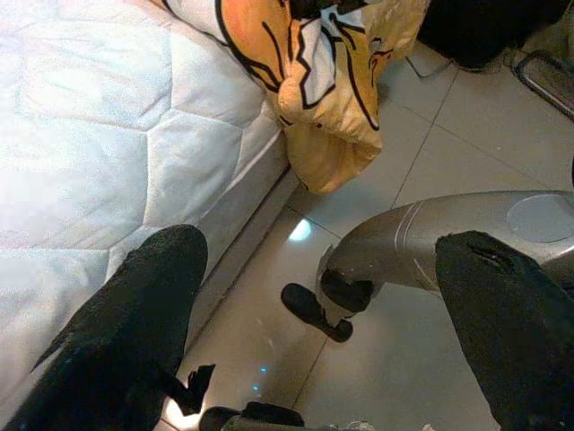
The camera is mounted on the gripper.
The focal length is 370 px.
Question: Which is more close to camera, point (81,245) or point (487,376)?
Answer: Point (487,376).

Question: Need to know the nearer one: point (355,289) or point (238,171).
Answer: Point (238,171).

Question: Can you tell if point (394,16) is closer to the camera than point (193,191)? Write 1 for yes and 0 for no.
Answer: 0

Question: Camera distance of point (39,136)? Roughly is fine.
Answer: 28 cm.

